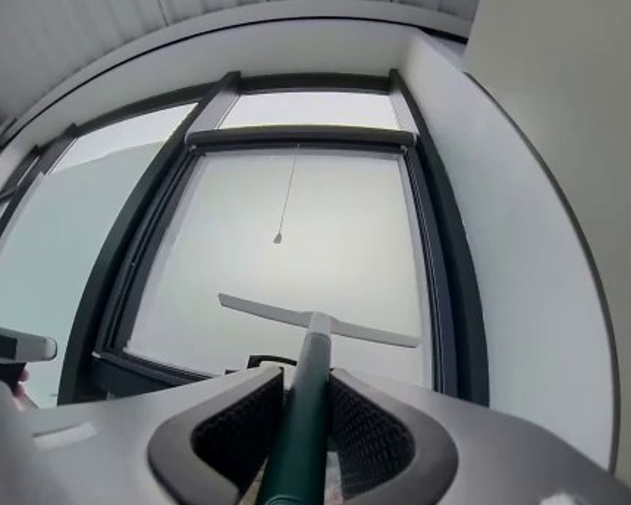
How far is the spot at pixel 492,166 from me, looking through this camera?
~0.364 m
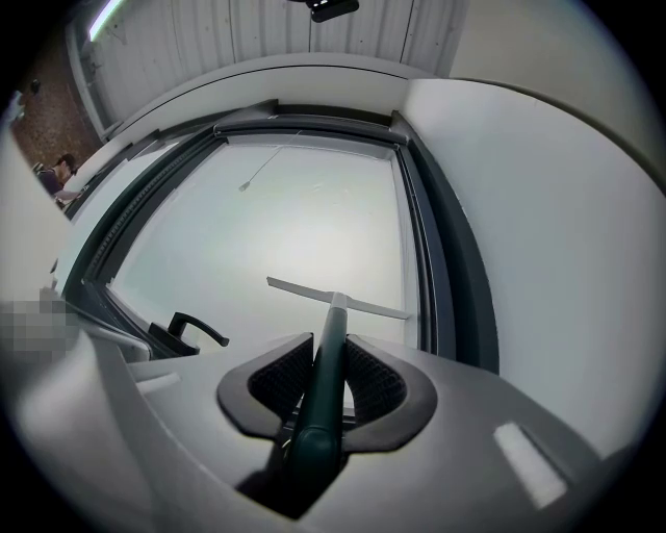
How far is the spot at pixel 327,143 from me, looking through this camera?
~0.513 m
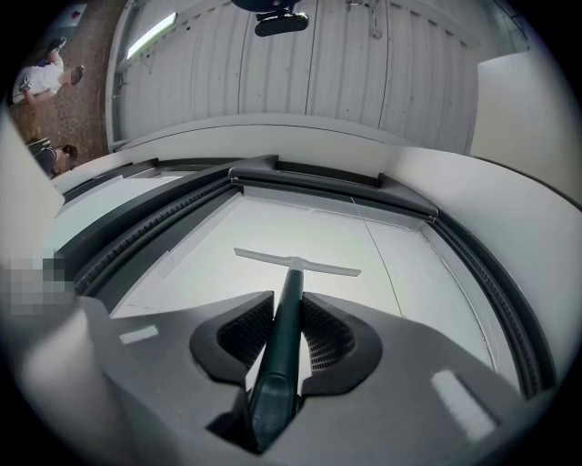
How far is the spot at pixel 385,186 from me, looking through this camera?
~0.867 m
